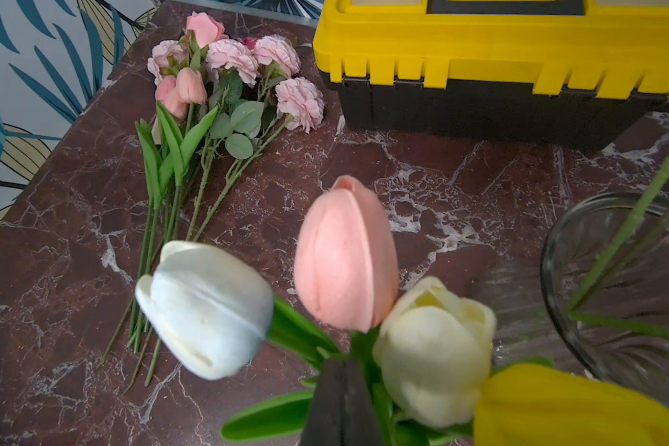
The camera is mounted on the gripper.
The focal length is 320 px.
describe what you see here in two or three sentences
several tulips in white, pink, cream and yellow are close to the camera, near a dark gripper. behind them, a bunch of pink flowers with green stems lies on a reddish-brown marbled surface, next to a black and yellow box. a clear glass container with green stems in it sits off to the right.
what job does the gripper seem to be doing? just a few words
arranging flowers in a vase
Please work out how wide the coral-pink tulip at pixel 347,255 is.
~32 mm
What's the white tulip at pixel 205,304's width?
~39 mm
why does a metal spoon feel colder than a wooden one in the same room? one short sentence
metal conducts heat away from your hand faster than wood does.
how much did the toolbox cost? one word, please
unknown
